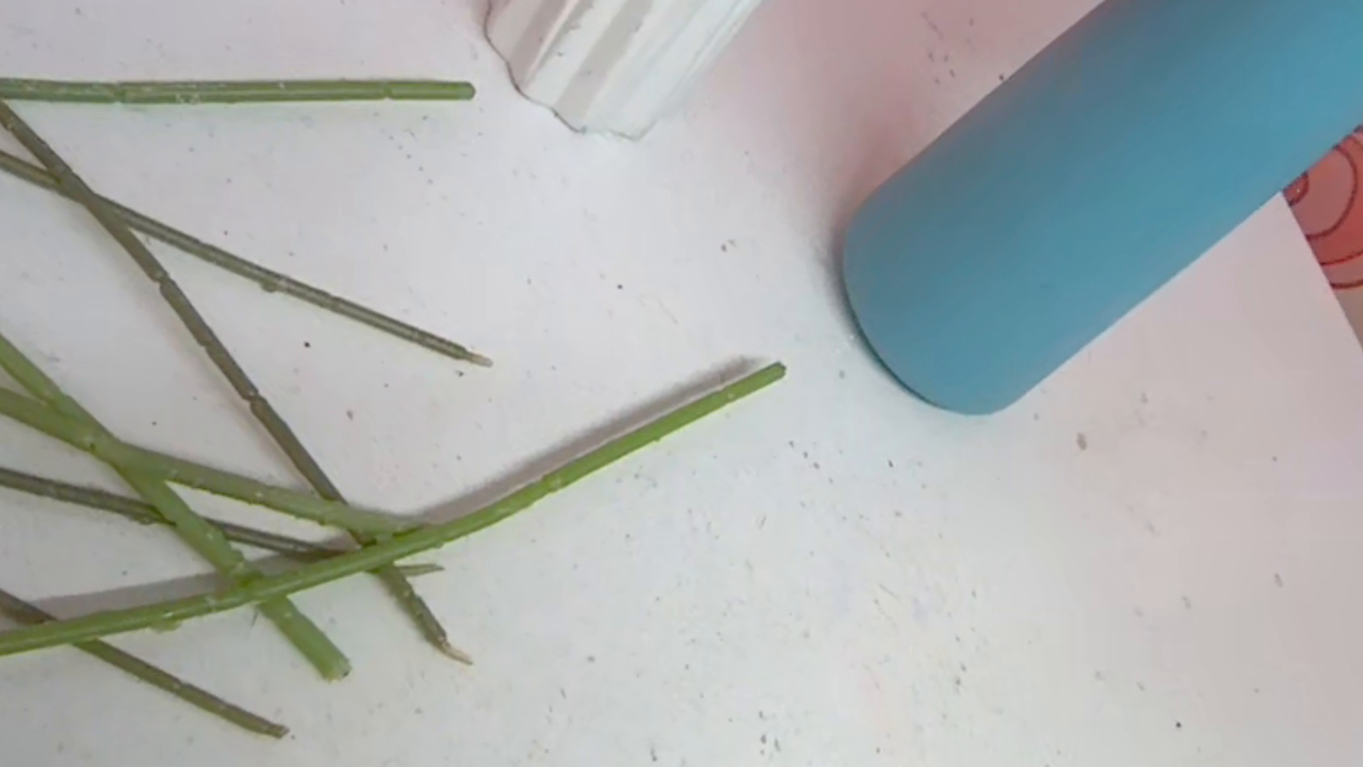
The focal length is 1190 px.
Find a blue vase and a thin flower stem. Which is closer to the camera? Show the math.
Blue vase: at (1253, 45), depth ≈ 35.9 cm
Thin flower stem: at (189, 606), depth ≈ 27.1 cm
Depths: 27.1 < 35.9
Closer: thin flower stem
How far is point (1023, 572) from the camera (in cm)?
45.9
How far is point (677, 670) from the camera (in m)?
0.35
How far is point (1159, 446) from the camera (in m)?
0.56
